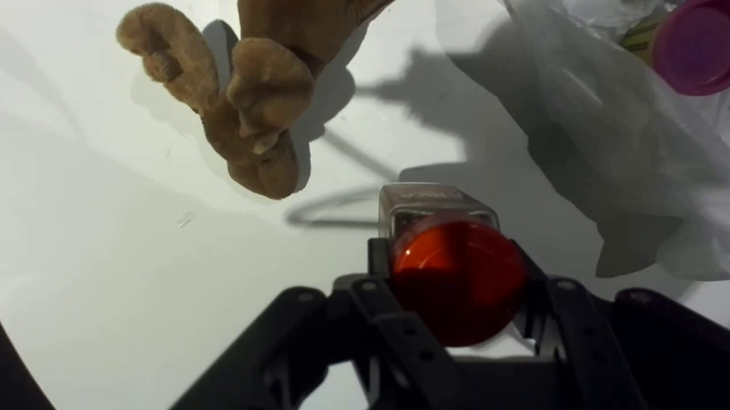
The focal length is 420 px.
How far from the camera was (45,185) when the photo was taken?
306mm

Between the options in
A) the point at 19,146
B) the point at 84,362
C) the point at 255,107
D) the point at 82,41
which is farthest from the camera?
the point at 84,362

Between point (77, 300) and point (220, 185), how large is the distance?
0.158 meters

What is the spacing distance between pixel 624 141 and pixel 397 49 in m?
0.145

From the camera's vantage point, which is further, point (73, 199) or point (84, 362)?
point (84, 362)

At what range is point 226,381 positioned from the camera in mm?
87

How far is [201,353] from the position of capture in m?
0.344

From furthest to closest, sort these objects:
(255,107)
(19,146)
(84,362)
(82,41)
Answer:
(84,362), (19,146), (82,41), (255,107)

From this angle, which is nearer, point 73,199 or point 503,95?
point 503,95

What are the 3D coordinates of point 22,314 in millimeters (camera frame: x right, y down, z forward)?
(-279, 86, 339)

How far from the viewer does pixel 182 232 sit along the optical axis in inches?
12.29

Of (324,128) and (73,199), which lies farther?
(73,199)

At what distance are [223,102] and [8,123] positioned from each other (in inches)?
7.19

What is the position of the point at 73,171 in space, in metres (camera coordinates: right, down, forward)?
(-0.212, -0.026, 0.302)

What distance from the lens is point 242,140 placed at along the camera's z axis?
0.741 ft

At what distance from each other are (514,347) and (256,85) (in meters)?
0.276

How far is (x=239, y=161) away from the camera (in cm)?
24.0

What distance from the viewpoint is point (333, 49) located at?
0.232m

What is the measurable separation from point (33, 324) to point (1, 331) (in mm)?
29

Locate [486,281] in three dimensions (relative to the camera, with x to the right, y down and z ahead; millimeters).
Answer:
(38, 24, 135)

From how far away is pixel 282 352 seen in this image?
0.314 ft

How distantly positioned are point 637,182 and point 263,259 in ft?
0.837

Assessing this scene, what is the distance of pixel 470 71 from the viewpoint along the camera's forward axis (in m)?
0.273
